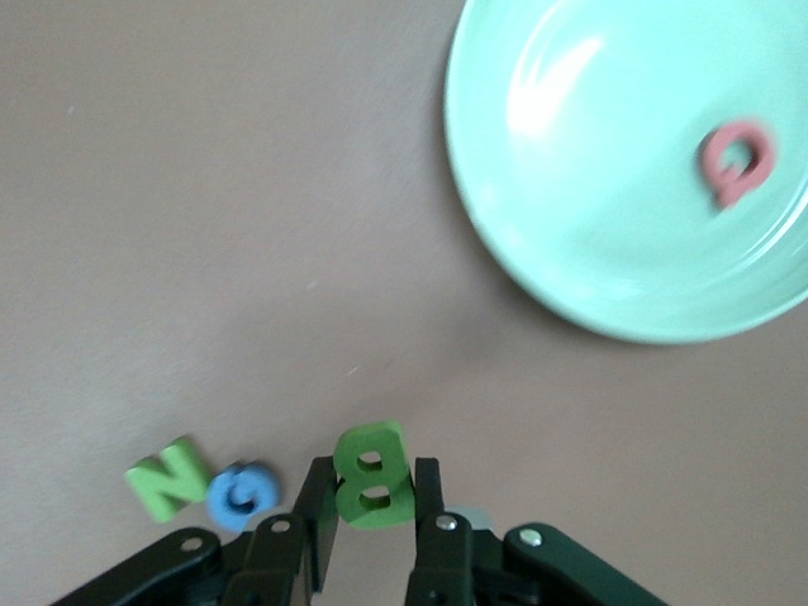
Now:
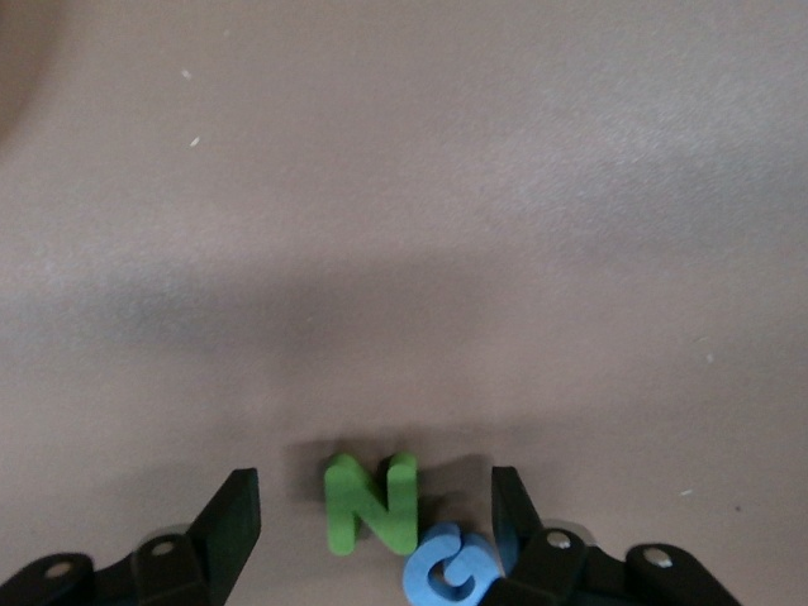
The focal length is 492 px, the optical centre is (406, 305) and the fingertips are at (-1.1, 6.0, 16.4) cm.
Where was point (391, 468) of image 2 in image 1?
[163, 452]
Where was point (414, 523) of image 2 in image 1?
[199, 478]
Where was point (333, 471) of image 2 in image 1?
[131, 471]
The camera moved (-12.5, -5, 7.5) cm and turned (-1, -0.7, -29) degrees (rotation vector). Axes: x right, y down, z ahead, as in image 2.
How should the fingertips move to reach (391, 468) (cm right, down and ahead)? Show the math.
Match in image 1: (163, 452)
Lens distortion: small
With the camera's turn undone = (163, 452) rotated by (1, 0.7, 29) degrees = (133, 309)
Shift in x = 133 − 391 = -258 px
Pixels from centre = 133 − 406 = -273 px
Depth = (focal length × move right − pixels from centre × move ahead) / shift = (492 × (-12.5) − (-273) × 7.5) / (-258) = (-6150 − (-2047.5)) / (-258) = -4102.5 / (-258) = 15.9 cm
Right of the camera = (x − centre x) × depth / focal length = (391 − 406) × 15.9 / 492 = -0.5 cm
Down from the camera = (y − centre y) × depth / focal length = (468 − 305) × 15.9 / 492 = 5.3 cm
Offset = (right, down, depth) − fingertips = (-0.5, 5.3, 15.9) − (-1.1, 6.0, 16.4) = (0.6, -0.7, -0.5) cm
Is that point where the fingertips would close? yes
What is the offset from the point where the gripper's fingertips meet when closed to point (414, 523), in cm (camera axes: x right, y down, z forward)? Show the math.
Match in image 1: (199, 478)
Lens distortion: small
With the camera's turn undone = (199, 478) rotated by (1, 0.7, 29) degrees = (152, 349)
Shift in x = 152 − 414 = -262 px
Pixels from centre = 152 − 406 = -254 px
Depth = (focal length × move right − pixels from centre × move ahead) / shift = (492 × (-12.5) − (-254) × 7.5) / (-262) = (-6150 − (-1905)) / (-262) = -4245 / (-262) = 16.2 cm
Right of the camera = (x − centre x) × depth / focal length = (414 − 406) × 16.2 / 492 = 0.3 cm
Down from the camera = (y − centre y) × depth / focal length = (523 − 305) × 16.2 / 492 = 7.2 cm
Offset = (right, down, depth) − fingertips = (0.3, 7.2, 16.2) − (-1.1, 6.0, 16.4) = (1.4, 1.2, -0.2) cm
Is that point where the fingertips would close? maybe
